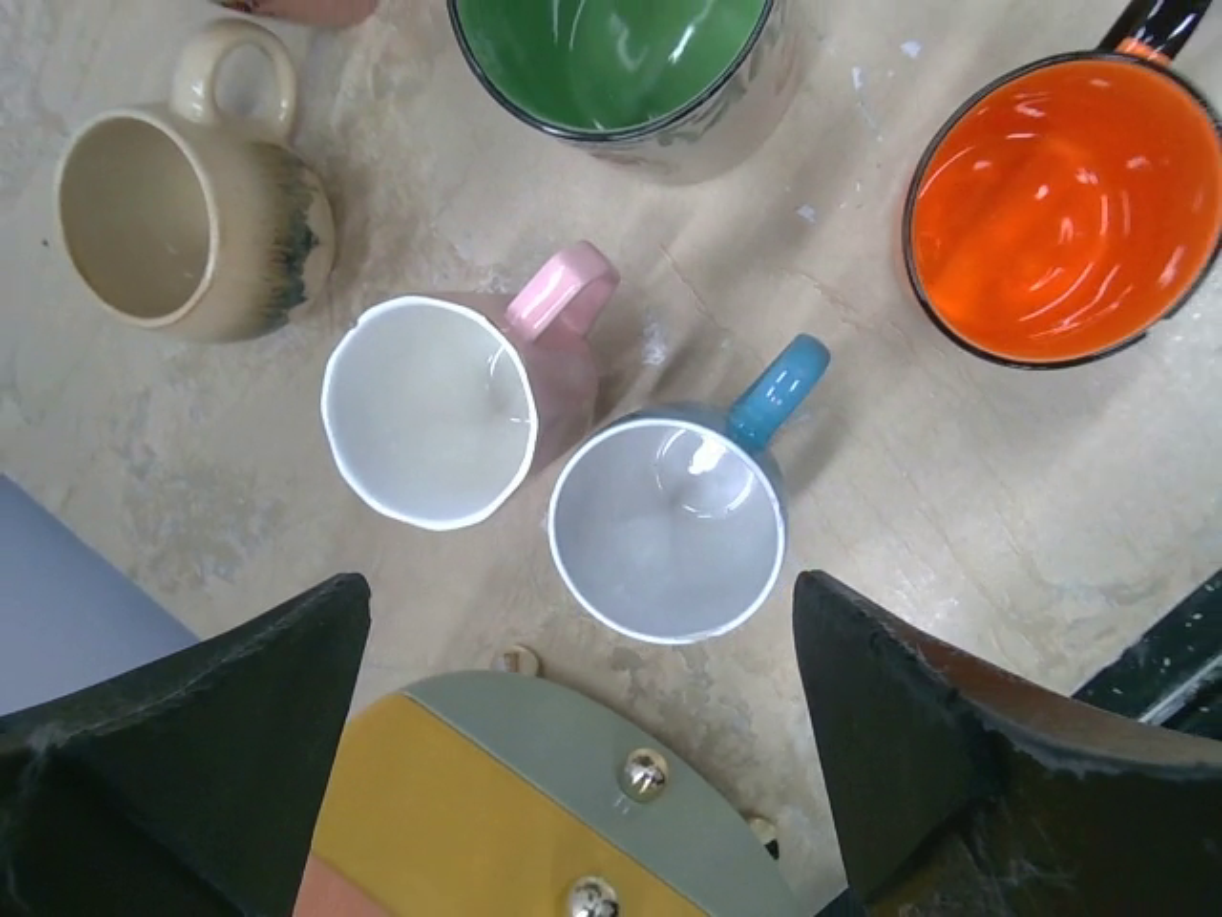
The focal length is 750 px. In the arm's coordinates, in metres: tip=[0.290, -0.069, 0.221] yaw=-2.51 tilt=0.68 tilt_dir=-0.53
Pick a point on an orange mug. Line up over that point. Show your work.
Orange mug: pixel (1062, 209)
Where the gripper would land: (736, 426)
Error right in the picture: about 0.123 m
Error up in the picture: about 0.092 m
Picture right, in the arm's axes = (cos(yaw), sin(yaw)) = (cos(-2.51), sin(-2.51)) = (-0.807, -0.590)
Picture up, in the arm's axes = (-sin(yaw), cos(yaw)) = (0.590, -0.807)
Move = error right * picture right + error up * picture up = 0.123 * (-0.807, -0.590) + 0.092 * (0.590, -0.807) = (-0.045, -0.147) m
Goal = tip + move = (0.290, -0.069) + (-0.045, -0.147) = (0.245, -0.216) m
Length of the move = sqrt((-0.045)^2 + (-0.147)^2) = 0.154 m
Lined up before the move (within 0.02 m)? 0.154 >= 0.02, so no
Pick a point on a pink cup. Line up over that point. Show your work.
Pink cup: pixel (455, 392)
Where the gripper would land: (736, 426)
Error right in the picture: about -0.122 m
Error up in the picture: about 0.015 m
Picture right, in the arm's axes = (cos(yaw), sin(yaw)) = (cos(-2.51), sin(-2.51)) = (-0.807, -0.590)
Picture up, in the arm's axes = (-sin(yaw), cos(yaw)) = (0.590, -0.807)
Move = error right * picture right + error up * picture up = -0.122 * (-0.807, -0.590) + 0.015 * (0.590, -0.807) = (0.107, 0.060) m
Goal = tip + move = (0.290, -0.069) + (0.107, 0.060) = (0.397, -0.009) m
Length of the move = sqrt(0.107^2 + 0.060^2) = 0.123 m
Lined up before the move (within 0.02 m)? 0.123 >= 0.02, so no
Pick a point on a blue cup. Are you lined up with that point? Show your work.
Blue cup: pixel (669, 501)
Where the gripper would land: (736, 426)
Error right in the picture: about -0.031 m
Error up in the picture: about -0.038 m
Picture right, in the arm's axes = (cos(yaw), sin(yaw)) = (cos(-2.51), sin(-2.51)) = (-0.807, -0.590)
Picture up, in the arm's axes = (-sin(yaw), cos(yaw)) = (0.590, -0.807)
Move = error right * picture right + error up * picture up = -0.031 * (-0.807, -0.590) + (-0.038) * (0.590, -0.807) = (0.003, 0.049) m
Goal = tip + move = (0.290, -0.069) + (0.003, 0.049) = (0.293, -0.020) m
Length of the move = sqrt(0.003^2 + 0.049^2) = 0.049 m
Lined up (within 0.02 m)? 0.049 >= 0.02, so no
